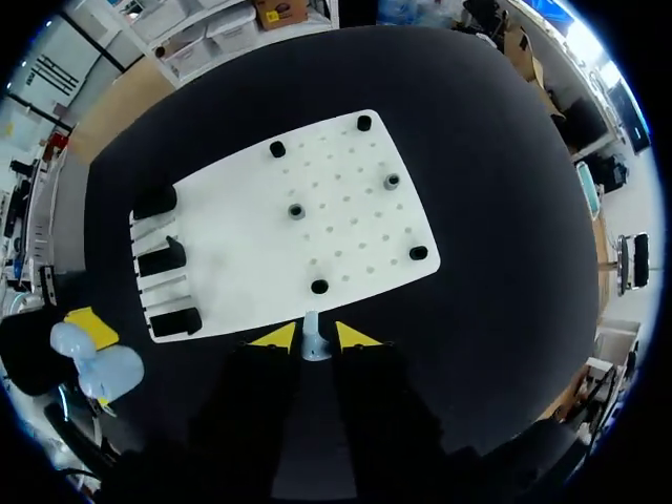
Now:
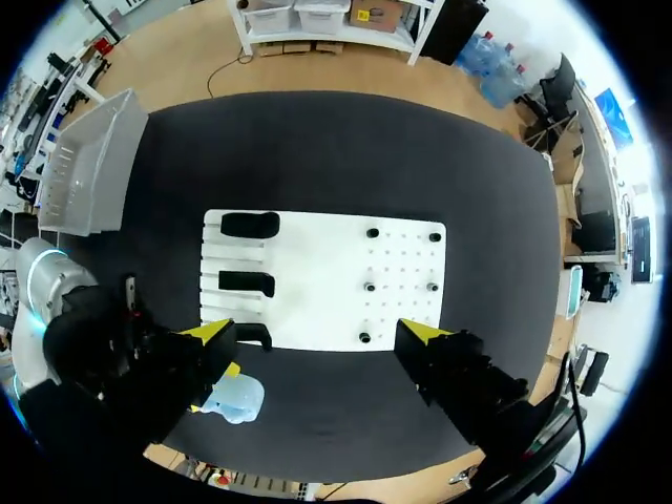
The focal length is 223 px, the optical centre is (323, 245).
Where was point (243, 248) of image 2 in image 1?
[160, 229]
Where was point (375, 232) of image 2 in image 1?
[280, 147]
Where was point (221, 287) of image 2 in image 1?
[143, 275]
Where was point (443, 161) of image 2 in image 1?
[349, 61]
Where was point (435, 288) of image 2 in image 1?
[394, 180]
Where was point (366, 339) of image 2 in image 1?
[323, 288]
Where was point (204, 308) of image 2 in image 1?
[147, 311]
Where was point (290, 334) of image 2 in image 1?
[226, 311]
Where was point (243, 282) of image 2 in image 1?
[156, 260]
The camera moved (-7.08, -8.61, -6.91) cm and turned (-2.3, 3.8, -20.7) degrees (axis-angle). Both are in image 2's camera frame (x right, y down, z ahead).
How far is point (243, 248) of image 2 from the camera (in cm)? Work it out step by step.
In image 1: (160, 229)
Lens distortion: too large to triangulate
Depth by eye ≈ 24.0 cm
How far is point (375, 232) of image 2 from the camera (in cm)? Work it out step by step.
In image 1: (280, 147)
Lens distortion: too large to triangulate
Depth by eye ≈ 23.4 cm
